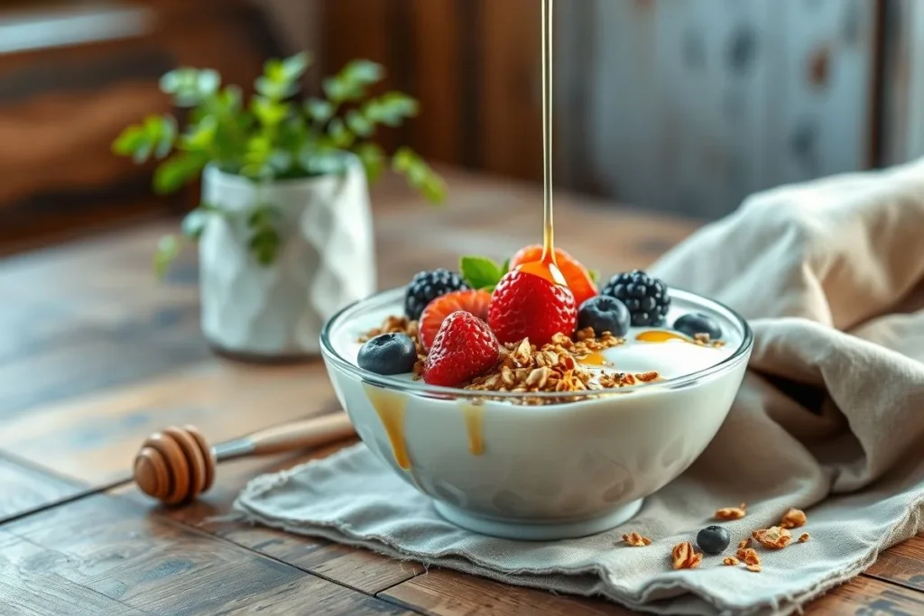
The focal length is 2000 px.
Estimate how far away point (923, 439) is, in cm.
69.9
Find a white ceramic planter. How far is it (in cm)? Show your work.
Location: (298, 268)
Edges: (215, 345), (360, 164)
Apparent span = √((360 − 215)² + (345 − 164)²) = 232 px
True span ≈ 10.1 cm
Distance from the camera = focal length × true span / apparent span = 2000 × 10.1 / 232 = 87.1 cm
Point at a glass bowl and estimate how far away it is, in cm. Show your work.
Location: (546, 438)
Edges: (357, 431), (720, 424)
Apparent span = √((720 − 357)² + (431 − 424)²) = 363 px
True span ≈ 11.8 cm
Distance from the camera = focal length × true span / apparent span = 2000 × 11.8 / 363 = 65.0 cm
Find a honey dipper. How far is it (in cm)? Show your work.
Location: (197, 461)
Edges: (133, 473), (348, 422)
Apparent span = √((348 − 133)² + (473 − 422)²) = 221 px
True span ≈ 7.8 cm
Distance from the camera = focal length × true span / apparent span = 2000 × 7.8 / 221 = 70.6 cm
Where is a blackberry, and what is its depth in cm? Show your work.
Location: (641, 297)
Edges: (613, 277), (665, 315)
Apparent span = √((665 − 613)² + (315 − 277)²) = 64 px
True span ≈ 2.2 cm
Distance from the camera = focal length × true span / apparent span = 2000 × 2.2 / 64 = 68.8 cm
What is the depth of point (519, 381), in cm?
64.3
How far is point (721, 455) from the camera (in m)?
0.717
